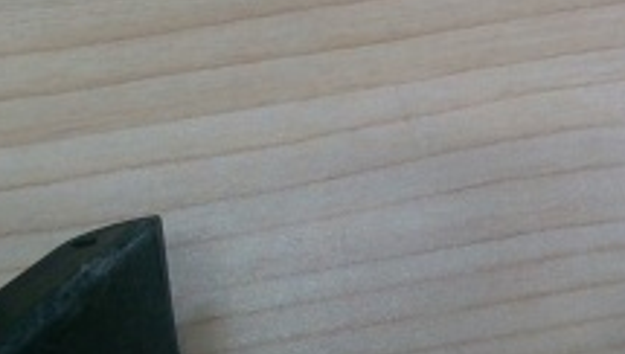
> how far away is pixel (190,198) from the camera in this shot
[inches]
4.5 inches
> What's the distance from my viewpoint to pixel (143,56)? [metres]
0.131 metres
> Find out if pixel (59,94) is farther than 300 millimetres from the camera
No
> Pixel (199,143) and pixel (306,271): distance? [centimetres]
3.2 centimetres
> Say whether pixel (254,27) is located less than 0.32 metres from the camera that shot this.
Yes
